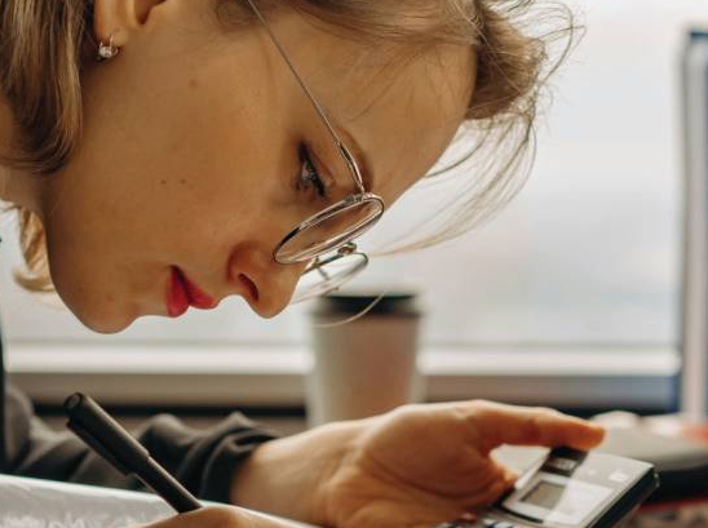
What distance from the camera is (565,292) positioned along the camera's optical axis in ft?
4.94

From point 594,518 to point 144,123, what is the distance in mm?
335

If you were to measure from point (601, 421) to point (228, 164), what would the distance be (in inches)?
24.5

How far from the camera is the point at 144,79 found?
69 cm

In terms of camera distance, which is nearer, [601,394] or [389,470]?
[389,470]

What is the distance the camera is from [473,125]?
32.9 inches

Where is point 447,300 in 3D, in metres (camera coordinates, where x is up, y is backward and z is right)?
(-0.04, -1.51, 0.11)

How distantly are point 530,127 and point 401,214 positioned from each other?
1.81 feet

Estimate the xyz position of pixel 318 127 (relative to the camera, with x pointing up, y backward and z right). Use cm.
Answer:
(7, -70, -2)

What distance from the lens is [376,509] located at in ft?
2.75

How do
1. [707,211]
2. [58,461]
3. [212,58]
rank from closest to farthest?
[212,58], [58,461], [707,211]

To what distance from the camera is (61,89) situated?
0.69 meters

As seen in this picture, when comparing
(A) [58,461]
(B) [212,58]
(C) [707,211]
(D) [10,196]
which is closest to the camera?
(B) [212,58]

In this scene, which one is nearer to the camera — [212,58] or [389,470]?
[212,58]

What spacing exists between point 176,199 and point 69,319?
85 cm

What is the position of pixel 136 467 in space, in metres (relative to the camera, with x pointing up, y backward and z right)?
(-0.10, -0.64, -0.11)

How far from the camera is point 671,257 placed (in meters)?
1.52

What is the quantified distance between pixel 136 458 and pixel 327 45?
0.24 meters

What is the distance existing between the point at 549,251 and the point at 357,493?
693 mm

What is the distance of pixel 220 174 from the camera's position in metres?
0.69

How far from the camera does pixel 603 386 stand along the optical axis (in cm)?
146

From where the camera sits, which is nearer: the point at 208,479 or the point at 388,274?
the point at 208,479

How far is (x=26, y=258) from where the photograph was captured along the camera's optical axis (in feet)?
3.13
